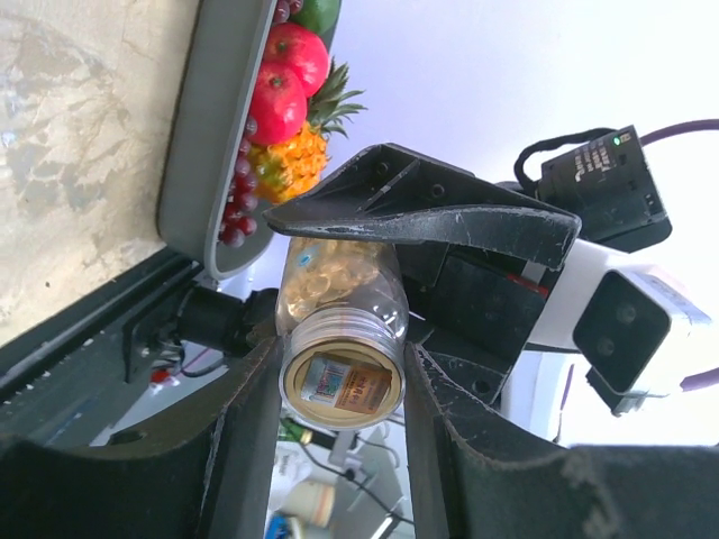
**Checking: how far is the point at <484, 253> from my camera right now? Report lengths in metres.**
0.212 metres

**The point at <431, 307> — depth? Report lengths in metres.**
0.227 metres

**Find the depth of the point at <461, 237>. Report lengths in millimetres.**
179 millimetres

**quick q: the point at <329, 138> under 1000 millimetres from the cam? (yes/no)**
Yes

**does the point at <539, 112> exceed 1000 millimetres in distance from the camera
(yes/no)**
No

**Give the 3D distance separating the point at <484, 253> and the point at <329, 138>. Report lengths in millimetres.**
524 millimetres

